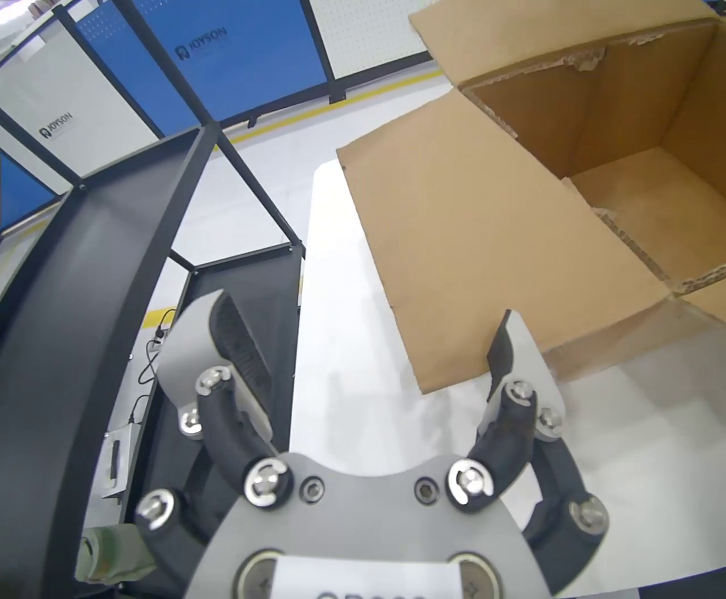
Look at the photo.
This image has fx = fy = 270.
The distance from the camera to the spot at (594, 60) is 9.0 inches.
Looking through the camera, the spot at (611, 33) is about 8.5 inches away.
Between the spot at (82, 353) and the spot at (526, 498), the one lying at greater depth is the spot at (82, 353).
